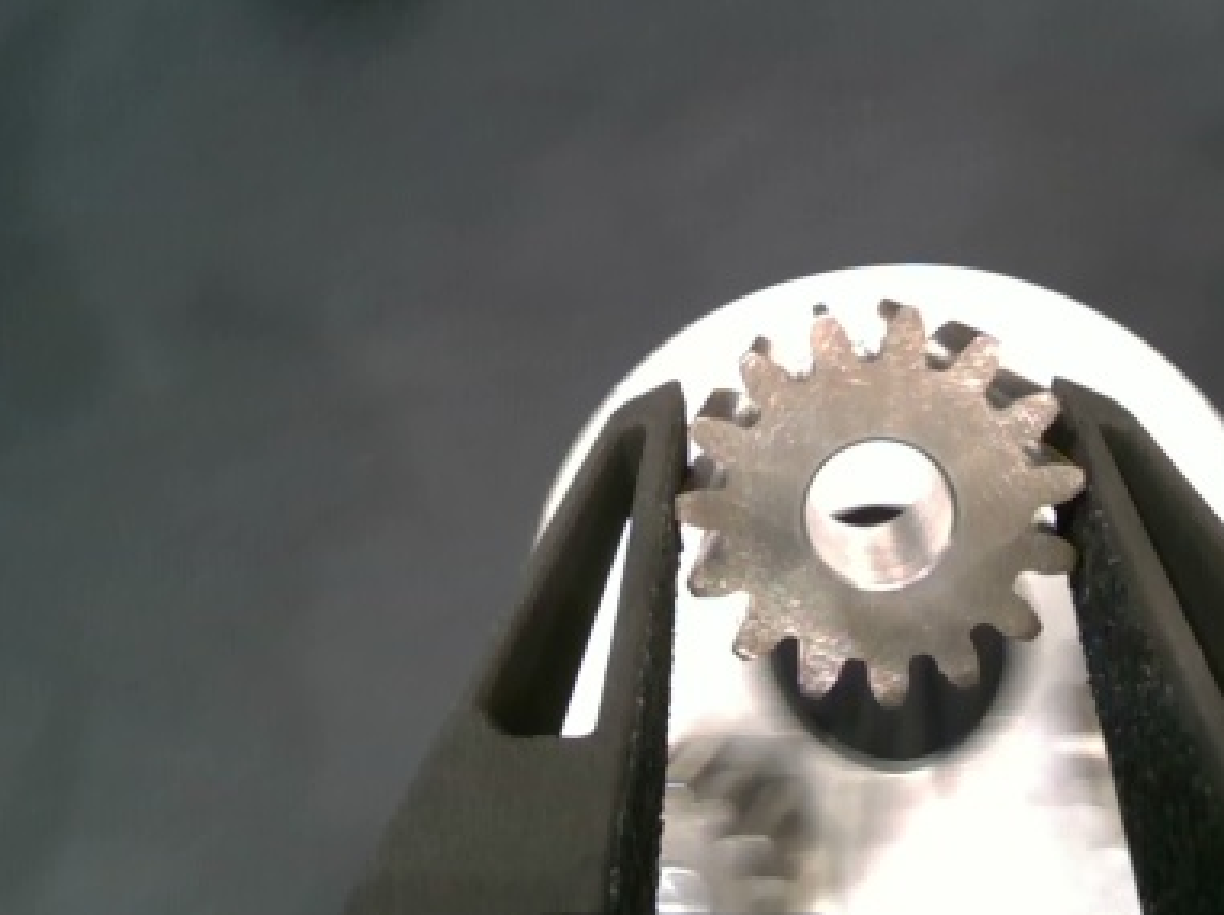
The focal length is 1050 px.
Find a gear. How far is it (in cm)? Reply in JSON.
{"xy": [820, 515], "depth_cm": 11.4}
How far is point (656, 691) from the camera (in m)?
0.087
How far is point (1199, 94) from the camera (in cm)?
18.3
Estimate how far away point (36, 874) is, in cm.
24.9
